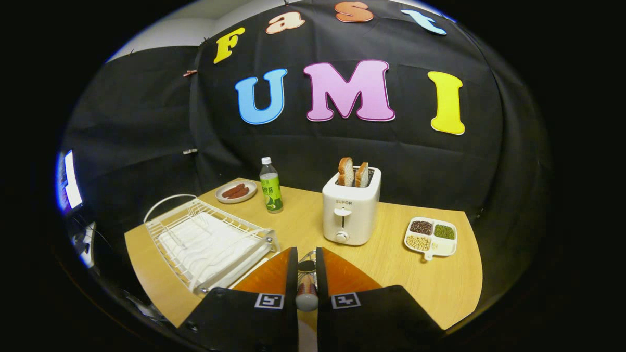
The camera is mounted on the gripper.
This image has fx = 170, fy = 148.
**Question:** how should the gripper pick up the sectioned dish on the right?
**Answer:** Keep it level while lifting so the contents of the compartments don't spill or mix.

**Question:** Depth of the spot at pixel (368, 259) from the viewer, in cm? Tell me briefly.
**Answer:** About 32.7 cm from the camera.

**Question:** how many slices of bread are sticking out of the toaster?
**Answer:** Two slices of bread are sticking out of it.

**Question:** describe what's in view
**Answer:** A gripper with orange fingers faces a wooden table holding a toaster with bread, a green bottle, a plate of reddish-brown food, a wire rack with something white on it and a sectioned dish, with colorful letters reading "Fast UMI" on a black curtain behind.

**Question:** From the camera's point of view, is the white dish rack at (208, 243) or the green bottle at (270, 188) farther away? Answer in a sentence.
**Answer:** That's the green bottle.

